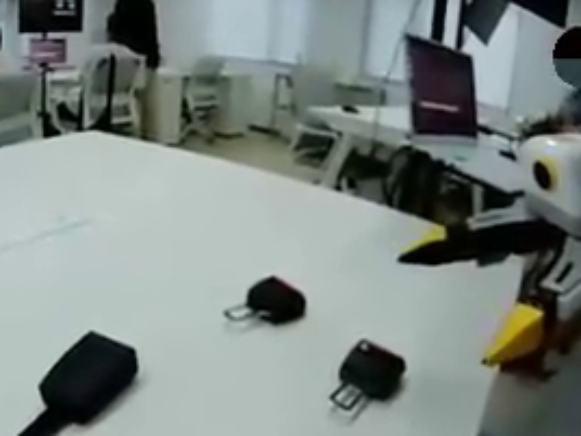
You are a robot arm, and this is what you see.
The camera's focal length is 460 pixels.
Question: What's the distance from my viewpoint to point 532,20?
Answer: It's 3.4 metres away.

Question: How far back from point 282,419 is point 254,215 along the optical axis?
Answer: 0.4 metres.

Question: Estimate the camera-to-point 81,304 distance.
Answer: 0.4 metres or so.

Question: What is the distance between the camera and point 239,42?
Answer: 5.0 metres.

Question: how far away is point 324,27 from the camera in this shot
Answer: The depth is 4.5 metres.

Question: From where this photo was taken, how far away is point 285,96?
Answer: 4.9 metres.

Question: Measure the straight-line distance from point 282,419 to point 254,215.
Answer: I get 0.4 metres.

